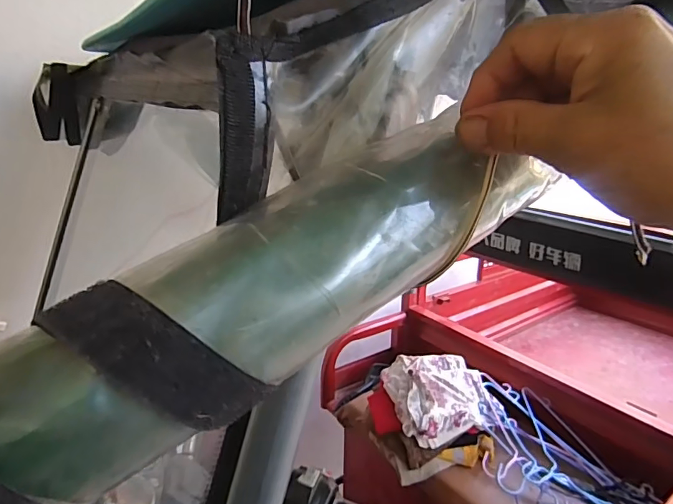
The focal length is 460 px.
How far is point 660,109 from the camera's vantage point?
0.140 m

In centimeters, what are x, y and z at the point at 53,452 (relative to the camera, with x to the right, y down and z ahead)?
(-8.4, 5.9, 14.9)

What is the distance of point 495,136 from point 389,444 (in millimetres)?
1095

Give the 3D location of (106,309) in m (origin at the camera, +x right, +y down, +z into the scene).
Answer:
(-0.076, 0.018, 0.159)

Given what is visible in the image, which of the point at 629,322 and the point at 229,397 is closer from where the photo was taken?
the point at 229,397

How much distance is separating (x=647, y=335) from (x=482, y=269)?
94.2cm

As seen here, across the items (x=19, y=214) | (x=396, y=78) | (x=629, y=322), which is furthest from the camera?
(x=629, y=322)

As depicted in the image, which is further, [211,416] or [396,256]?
[396,256]

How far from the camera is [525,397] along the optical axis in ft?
3.964

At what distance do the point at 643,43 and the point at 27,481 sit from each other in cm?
23.7

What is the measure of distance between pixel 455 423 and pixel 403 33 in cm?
106.4

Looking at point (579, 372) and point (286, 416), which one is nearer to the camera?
point (286, 416)

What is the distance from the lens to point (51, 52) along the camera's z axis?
979 millimetres

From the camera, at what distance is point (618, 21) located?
5.82 inches

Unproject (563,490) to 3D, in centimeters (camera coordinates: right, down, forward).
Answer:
(49.3, 51.1, 102.6)

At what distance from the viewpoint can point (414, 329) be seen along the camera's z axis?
159.9cm

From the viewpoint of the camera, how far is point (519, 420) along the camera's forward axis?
1.150m

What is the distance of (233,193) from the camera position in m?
0.203

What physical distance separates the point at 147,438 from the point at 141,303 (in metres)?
0.044

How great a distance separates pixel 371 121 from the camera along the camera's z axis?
23.6 centimetres

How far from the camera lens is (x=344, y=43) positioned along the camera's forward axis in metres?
0.204

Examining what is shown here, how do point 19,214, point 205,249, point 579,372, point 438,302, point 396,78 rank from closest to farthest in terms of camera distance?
point 205,249, point 396,78, point 19,214, point 438,302, point 579,372

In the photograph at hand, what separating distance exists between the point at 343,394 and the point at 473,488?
0.509 metres
